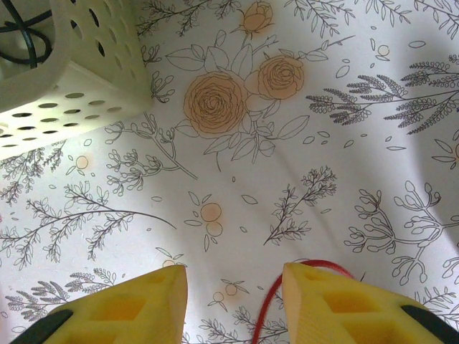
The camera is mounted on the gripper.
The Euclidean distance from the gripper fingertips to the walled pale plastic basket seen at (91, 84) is 3.8 inches.
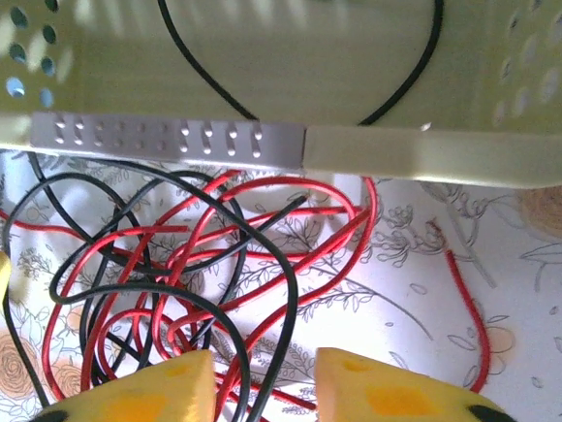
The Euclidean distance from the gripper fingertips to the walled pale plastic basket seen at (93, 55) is 7.1 inches.
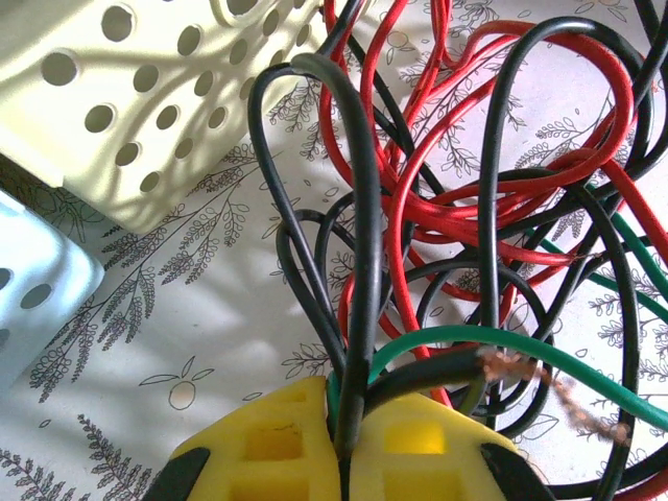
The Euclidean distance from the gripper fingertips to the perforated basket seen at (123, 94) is 3.4 inches.
